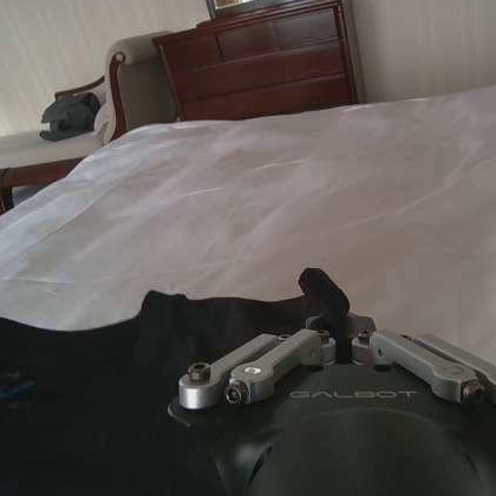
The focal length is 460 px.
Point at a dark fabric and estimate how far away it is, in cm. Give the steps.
Pixel: (69, 117)
Opposite edges: (44, 122), (98, 109)
Span in pixels = √((98 - 44)² + (122 - 109)²) = 56 px
Real span ≈ 37.3 cm
Depth = focal length × real span / span in pixels = 460 × 37.3 / 56 = 306.4 cm
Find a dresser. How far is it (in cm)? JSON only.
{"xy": [279, 60], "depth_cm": 268.9}
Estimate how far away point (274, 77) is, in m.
2.74
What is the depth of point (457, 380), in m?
0.14
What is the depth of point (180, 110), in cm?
294.5
